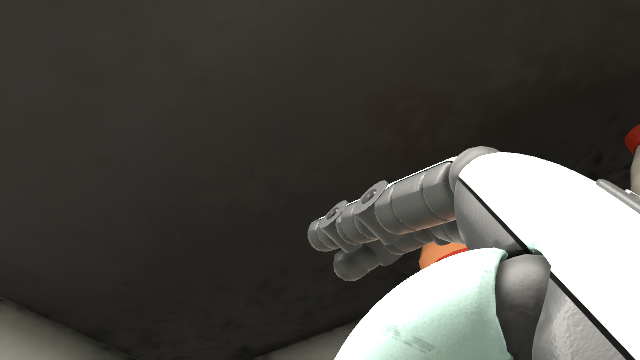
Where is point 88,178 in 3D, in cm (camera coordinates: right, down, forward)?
(-18.7, -0.1, 44.0)

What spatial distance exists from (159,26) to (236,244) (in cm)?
25.4

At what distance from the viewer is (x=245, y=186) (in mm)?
480

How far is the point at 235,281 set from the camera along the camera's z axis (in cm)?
59.5

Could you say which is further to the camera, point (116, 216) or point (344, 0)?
point (116, 216)

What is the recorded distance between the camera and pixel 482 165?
0.107m

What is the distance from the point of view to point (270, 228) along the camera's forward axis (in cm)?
53.3

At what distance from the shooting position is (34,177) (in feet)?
1.409

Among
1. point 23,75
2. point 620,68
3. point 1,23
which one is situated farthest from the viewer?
point 620,68

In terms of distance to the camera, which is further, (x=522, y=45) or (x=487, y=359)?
(x=522, y=45)

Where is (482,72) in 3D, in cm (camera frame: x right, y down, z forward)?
(12.7, -8.4, 42.7)

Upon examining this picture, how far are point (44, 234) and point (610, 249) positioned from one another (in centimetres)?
50.1

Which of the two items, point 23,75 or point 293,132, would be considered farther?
point 293,132

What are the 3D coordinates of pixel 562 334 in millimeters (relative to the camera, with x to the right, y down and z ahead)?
(29, 18, 65)

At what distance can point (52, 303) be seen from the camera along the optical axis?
0.567 meters

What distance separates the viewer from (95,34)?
1.136 ft

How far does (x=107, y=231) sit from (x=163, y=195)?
0.231 ft

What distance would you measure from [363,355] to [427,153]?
0.420 meters

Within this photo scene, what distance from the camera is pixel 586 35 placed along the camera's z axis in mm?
417

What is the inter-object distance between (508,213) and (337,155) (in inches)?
15.09

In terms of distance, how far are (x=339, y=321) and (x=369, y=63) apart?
412 millimetres

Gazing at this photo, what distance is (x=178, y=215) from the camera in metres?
0.495

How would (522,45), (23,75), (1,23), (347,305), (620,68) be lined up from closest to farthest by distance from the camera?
(1,23)
(23,75)
(522,45)
(620,68)
(347,305)
